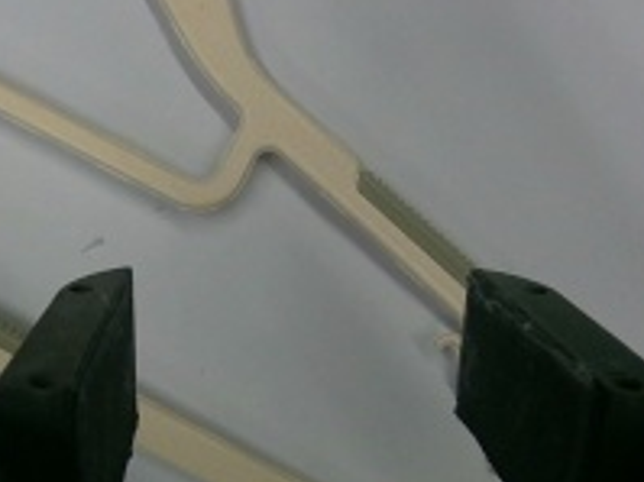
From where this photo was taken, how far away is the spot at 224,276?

6.9 in

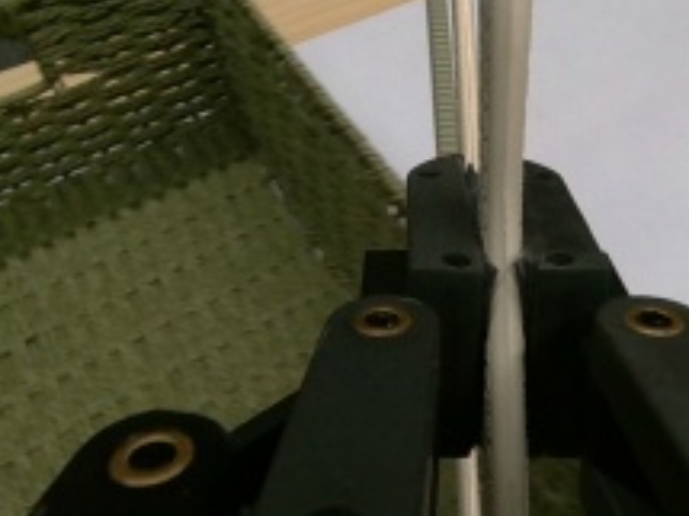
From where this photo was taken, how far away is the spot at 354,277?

13.5 in

